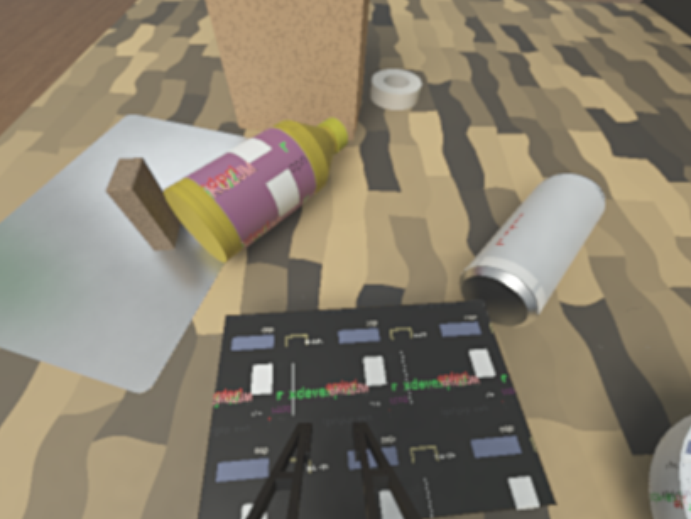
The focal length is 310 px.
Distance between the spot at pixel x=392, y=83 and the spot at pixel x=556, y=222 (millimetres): 289
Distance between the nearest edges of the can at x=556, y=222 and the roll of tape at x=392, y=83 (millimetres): 189
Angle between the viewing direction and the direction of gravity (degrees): 35
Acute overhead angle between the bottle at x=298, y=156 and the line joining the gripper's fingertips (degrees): 48
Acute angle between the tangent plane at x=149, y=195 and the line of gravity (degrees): 0
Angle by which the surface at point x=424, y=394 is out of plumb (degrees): 90
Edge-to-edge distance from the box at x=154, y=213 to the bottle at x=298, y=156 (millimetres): 7
